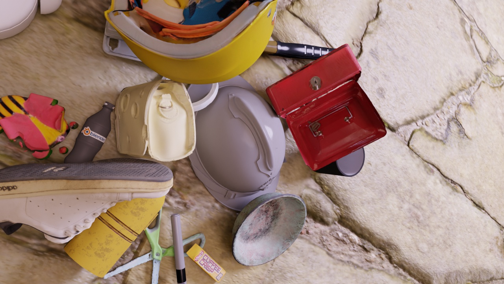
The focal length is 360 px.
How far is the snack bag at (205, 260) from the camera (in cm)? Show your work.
Endpoints: (190, 248), (222, 277)
Actual size ≈ 7.4 cm
Apparent size = √((222 - 190)² + (277 - 248)²) = 43 px
Depth = focal length × actual size / apparent size = 360 × 7.4 / 43 = 62.0 cm
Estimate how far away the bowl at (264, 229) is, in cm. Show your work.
Endpoints: (232, 228), (302, 228)
Actual size ≈ 12.5 cm
Apparent size = 302 - 232 = 70 px
Depth = focal length × actual size / apparent size = 360 × 12.5 / 70 = 64.3 cm
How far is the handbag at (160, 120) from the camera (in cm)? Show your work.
Endpoints: (159, 79), (159, 161)
Actual size ≈ 11.8 cm
Apparent size = 161 - 79 = 82 px
Depth = focal length × actual size / apparent size = 360 × 11.8 / 82 = 51.8 cm
